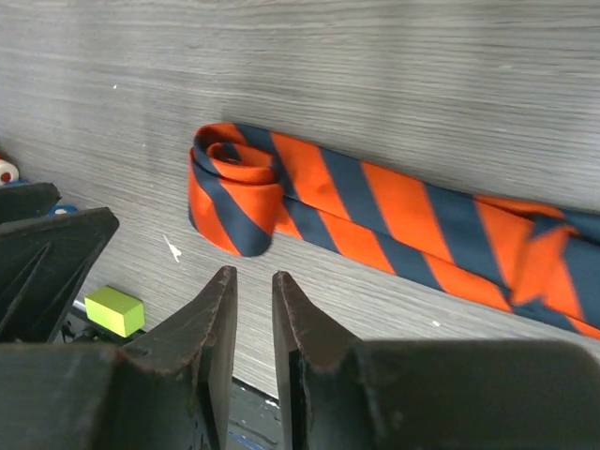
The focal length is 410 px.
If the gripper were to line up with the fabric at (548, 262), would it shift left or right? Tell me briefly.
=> Easy: right.
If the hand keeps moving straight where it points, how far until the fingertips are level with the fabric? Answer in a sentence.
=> The fabric is 1.8 cm ahead.
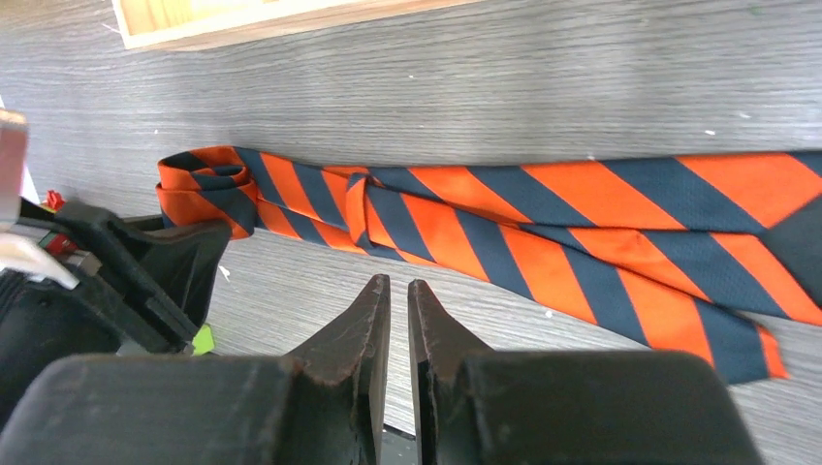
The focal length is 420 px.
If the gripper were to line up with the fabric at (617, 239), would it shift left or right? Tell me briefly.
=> Easy: right.
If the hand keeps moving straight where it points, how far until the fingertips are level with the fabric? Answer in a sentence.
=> The fabric is 3.9 cm ahead.
